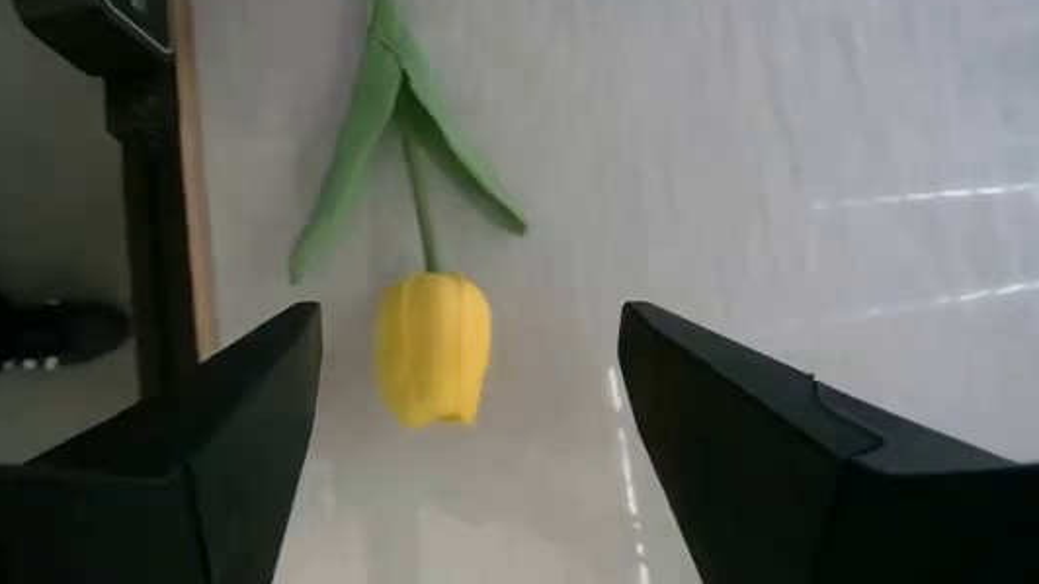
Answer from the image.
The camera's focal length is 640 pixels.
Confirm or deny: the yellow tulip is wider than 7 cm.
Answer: No.
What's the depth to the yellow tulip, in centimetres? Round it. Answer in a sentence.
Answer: Judging by eye, the yellow tulip is 18 cm from the camera.
